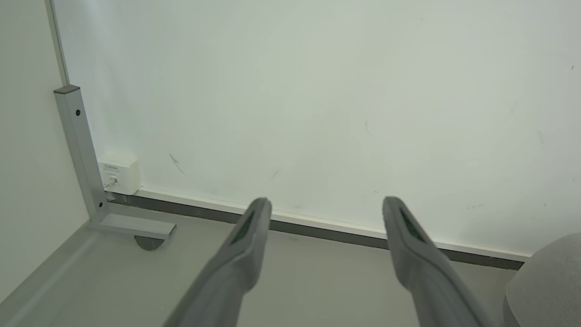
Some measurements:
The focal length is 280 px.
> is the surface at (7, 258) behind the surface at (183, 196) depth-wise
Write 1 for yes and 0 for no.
0
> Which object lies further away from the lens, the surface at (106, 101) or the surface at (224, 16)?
surface at (106, 101)
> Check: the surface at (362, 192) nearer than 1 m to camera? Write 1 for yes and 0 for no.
1
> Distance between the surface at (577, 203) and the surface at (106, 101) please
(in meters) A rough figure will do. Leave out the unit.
1.19
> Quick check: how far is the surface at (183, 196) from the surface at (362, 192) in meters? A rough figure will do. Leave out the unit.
0.46
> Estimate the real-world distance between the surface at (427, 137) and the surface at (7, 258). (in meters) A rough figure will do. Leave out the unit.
0.79
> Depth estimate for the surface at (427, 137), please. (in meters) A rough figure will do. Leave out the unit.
0.61
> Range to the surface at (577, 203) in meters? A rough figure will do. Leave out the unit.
0.66
